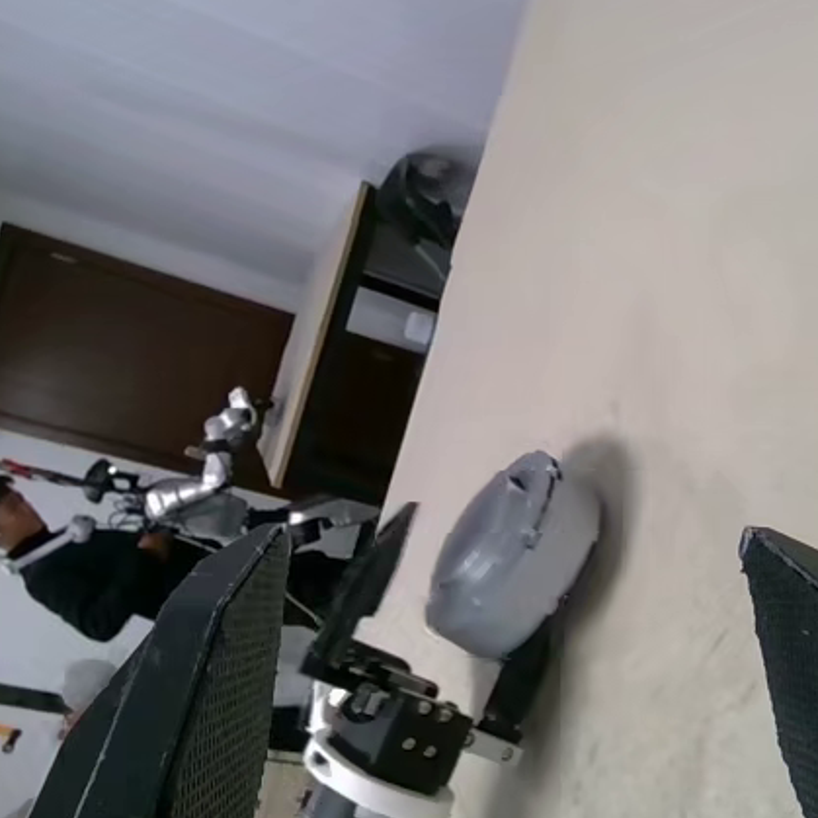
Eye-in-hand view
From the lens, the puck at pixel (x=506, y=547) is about 32.0 centimeters away.
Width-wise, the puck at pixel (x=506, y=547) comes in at 8.7 centimeters.
